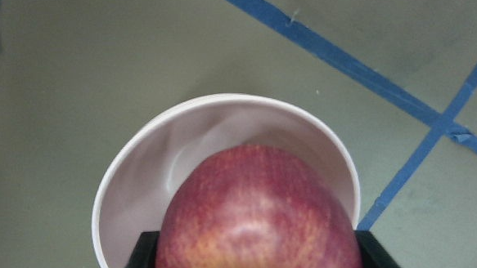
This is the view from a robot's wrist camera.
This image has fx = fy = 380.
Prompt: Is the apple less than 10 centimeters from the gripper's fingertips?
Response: Yep.

